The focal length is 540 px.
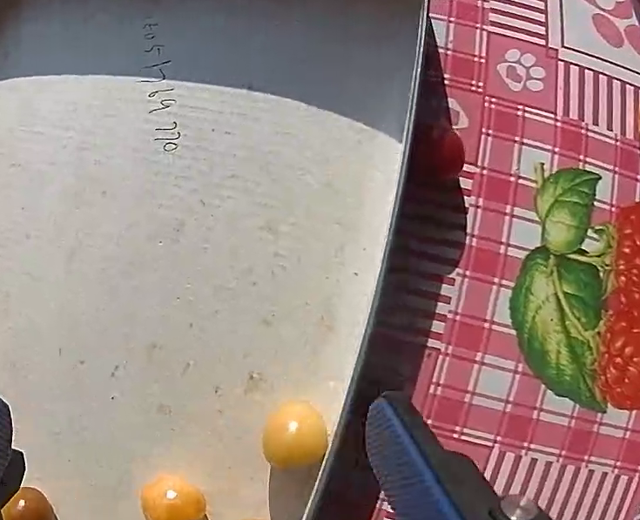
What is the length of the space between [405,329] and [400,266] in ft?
0.07

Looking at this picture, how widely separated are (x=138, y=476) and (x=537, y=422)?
0.14 m

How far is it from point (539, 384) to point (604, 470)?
0.149 ft

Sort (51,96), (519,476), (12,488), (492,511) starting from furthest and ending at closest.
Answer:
(51,96) → (519,476) → (12,488) → (492,511)

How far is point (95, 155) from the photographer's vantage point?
188mm

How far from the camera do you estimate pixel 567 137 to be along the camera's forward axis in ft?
0.59

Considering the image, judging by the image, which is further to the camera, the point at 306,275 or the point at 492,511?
the point at 306,275

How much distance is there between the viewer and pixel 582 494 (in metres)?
0.17

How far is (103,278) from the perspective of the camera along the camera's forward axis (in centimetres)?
18.3

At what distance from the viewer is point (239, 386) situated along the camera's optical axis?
176mm

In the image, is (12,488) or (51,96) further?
(51,96)

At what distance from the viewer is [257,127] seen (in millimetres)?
184

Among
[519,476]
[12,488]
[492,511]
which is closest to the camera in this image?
[492,511]

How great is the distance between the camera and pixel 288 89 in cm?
18.5

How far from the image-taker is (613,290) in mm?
173

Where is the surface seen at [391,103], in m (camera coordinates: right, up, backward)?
(0.027, 0.054, -0.182)

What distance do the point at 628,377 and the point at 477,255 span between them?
7.5 centimetres

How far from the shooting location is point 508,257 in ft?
0.58

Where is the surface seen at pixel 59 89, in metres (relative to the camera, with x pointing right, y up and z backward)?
(-0.104, 0.071, -0.193)

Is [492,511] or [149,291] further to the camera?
[149,291]

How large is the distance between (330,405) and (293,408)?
0.050 ft

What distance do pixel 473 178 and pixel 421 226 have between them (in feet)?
0.09

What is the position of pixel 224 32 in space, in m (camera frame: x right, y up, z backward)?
(-0.033, 0.086, -0.189)
